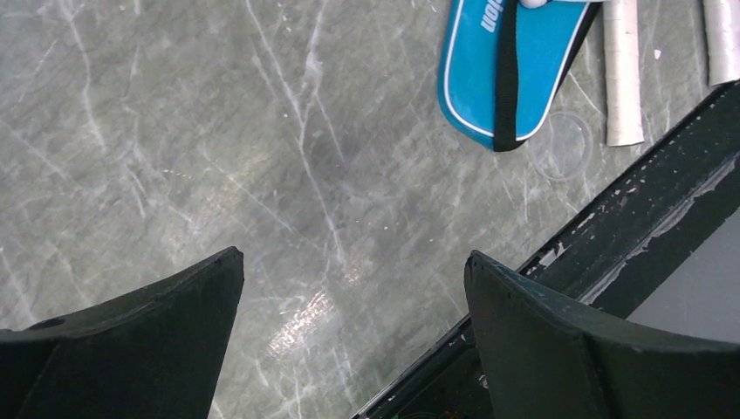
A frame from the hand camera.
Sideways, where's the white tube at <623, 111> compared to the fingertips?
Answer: right: 9.4in
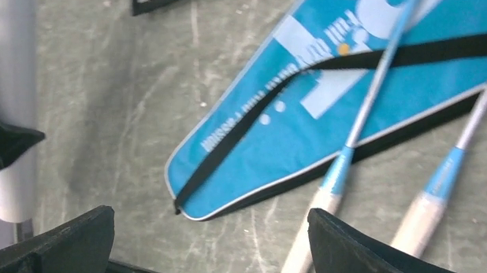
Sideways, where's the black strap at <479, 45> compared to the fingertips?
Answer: right: 8.4in
